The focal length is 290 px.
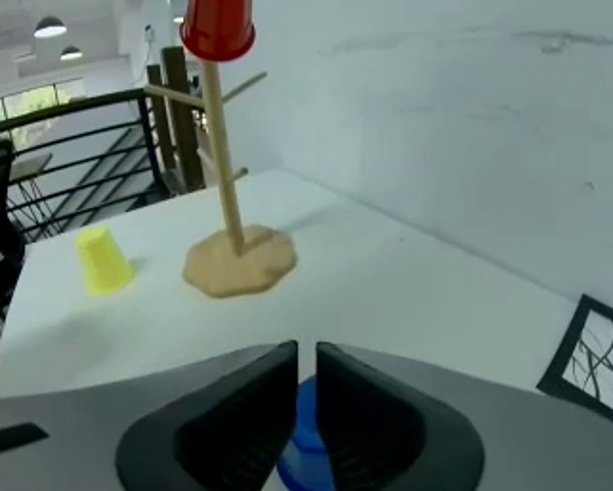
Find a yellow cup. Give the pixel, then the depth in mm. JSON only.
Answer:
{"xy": [102, 260], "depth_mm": 343}

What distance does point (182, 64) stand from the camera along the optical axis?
1706 mm

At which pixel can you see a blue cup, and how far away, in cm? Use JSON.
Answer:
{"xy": [308, 459], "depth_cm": 14.8}

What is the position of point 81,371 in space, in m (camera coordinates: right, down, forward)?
(-0.234, 0.138, 0.251)

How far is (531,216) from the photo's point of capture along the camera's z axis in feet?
0.96

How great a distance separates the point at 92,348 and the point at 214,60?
33.4cm

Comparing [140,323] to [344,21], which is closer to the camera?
[140,323]

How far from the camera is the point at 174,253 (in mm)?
433

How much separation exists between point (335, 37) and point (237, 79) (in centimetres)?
47.3

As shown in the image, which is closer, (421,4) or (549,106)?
(549,106)

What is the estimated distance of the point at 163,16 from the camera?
276.6 centimetres

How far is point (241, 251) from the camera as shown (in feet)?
1.31

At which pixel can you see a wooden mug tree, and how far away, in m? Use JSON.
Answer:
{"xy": [216, 163], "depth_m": 0.327}

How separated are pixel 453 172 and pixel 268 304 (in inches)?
11.80

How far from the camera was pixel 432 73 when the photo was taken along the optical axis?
0.33 metres

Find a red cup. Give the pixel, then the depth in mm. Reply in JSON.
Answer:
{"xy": [218, 8], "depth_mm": 177}

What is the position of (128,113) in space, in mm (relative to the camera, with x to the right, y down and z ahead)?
(-1407, -1001, 1906)

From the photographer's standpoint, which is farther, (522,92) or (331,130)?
(331,130)

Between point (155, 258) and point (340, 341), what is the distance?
1.012 ft

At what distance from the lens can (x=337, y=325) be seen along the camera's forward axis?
0.990ft

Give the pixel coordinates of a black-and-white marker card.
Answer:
[602,363]

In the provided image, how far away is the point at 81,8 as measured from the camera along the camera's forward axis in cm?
277.9
